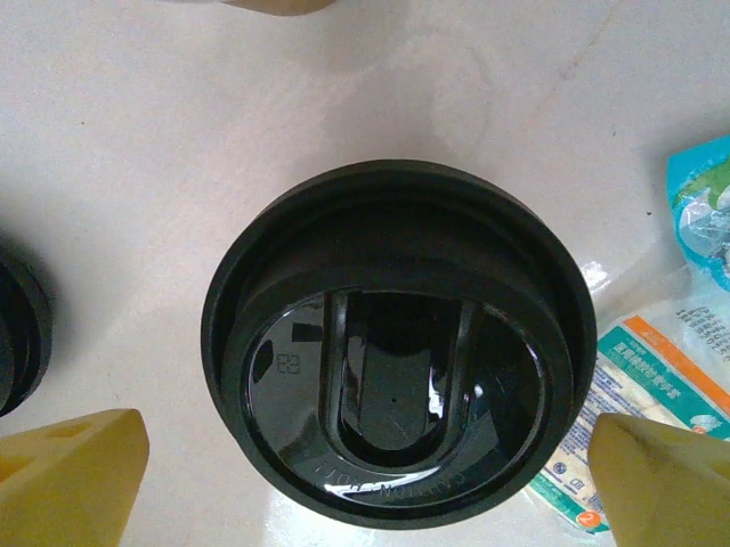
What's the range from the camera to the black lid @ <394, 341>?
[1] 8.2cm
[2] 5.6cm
1

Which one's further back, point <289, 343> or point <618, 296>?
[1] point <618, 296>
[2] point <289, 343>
1

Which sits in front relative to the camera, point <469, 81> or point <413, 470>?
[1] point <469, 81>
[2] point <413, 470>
2

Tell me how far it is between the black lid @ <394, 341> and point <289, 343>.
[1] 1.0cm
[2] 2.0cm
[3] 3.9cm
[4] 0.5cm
2

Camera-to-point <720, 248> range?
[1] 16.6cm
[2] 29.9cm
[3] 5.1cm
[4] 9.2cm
1

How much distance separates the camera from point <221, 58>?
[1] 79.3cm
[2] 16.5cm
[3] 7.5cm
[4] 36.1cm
2

